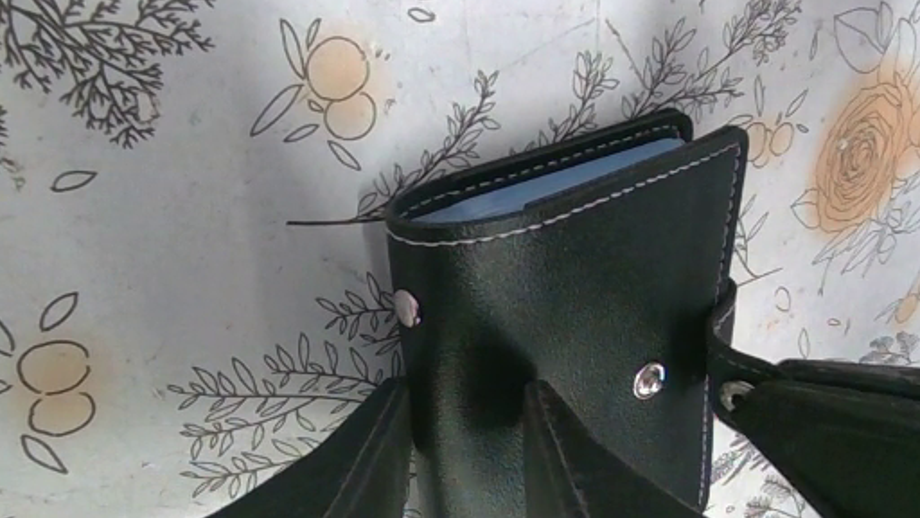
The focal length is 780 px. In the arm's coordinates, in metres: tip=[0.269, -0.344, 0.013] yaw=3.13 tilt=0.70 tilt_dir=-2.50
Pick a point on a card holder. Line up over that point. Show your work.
Card holder: at (561, 247)
Spot straight below the gripper: (467, 393)
Error right in the image ≈ 0.013 m
Error up in the image ≈ 0.031 m
Image right, in the arm's axes = (cos(yaw), sin(yaw)) = (cos(3.13), sin(3.13)) = (-1.000, 0.012)
Image up, in the arm's axes = (-sin(yaw), cos(yaw)) = (-0.012, -1.000)
Move = error right × image right + error up × image up = 0.013 × (-1.000, 0.012) + 0.031 × (-0.012, -1.000) = (-0.013, -0.031) m
Goal = tip + move = (0.269, -0.344) + (-0.013, -0.031) = (0.256, -0.375) m
Distance to move = √((-0.013)² + (-0.031)²) = 0.034 m
Already lined up (within 0.02 m)? 0.034 ≥ 0.02, so no
